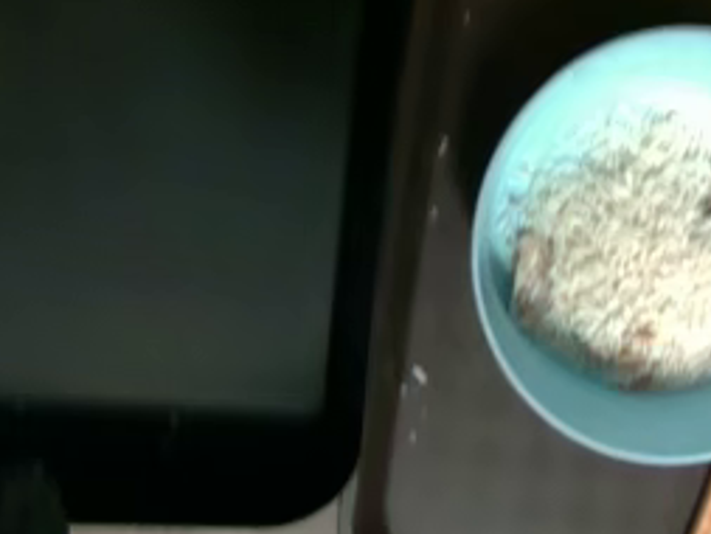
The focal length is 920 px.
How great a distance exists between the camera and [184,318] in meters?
0.283

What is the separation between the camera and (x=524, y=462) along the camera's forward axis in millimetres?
296

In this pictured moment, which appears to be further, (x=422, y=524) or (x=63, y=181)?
(x=422, y=524)

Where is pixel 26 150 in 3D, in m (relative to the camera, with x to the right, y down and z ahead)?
(-0.092, -0.034, 0.273)

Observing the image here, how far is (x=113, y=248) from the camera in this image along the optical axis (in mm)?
279

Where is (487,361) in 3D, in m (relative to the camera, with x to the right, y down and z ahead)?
(0.042, 0.029, 0.290)

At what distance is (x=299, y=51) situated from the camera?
272mm

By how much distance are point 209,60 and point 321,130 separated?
0.125 feet

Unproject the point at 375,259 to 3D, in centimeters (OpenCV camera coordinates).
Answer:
(0.7, -0.2, 27.7)

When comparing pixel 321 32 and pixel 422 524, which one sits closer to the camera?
pixel 321 32

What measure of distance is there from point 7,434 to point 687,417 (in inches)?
7.95

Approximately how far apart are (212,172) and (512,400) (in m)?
0.117

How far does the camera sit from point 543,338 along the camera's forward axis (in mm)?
283

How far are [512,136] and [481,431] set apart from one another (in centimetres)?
10.3

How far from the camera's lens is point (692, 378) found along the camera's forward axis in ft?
0.949

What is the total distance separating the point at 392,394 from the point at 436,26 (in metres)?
0.114

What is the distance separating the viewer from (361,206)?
0.281 meters

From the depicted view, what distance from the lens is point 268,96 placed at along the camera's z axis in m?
0.274

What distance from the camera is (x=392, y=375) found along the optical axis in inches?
11.39

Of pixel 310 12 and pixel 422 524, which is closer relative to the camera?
pixel 310 12

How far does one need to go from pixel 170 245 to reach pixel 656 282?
149mm
